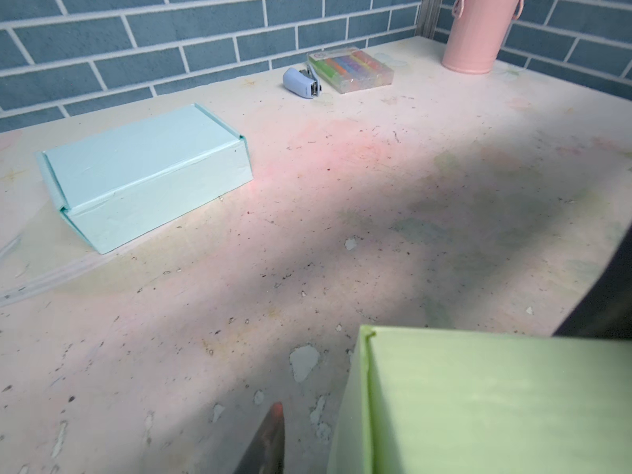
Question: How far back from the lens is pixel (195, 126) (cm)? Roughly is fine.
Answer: 28 cm, roughly.

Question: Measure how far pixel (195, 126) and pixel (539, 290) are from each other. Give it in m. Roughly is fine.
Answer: Close to 0.34 m.

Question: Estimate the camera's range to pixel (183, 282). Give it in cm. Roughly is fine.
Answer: I'd say 21 cm.

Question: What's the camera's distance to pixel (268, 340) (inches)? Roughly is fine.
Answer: The camera is 7 in from pixel (268, 340).

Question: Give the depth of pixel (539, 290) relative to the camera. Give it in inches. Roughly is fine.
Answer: 8 in.

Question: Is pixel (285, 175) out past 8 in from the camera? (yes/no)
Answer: Yes.

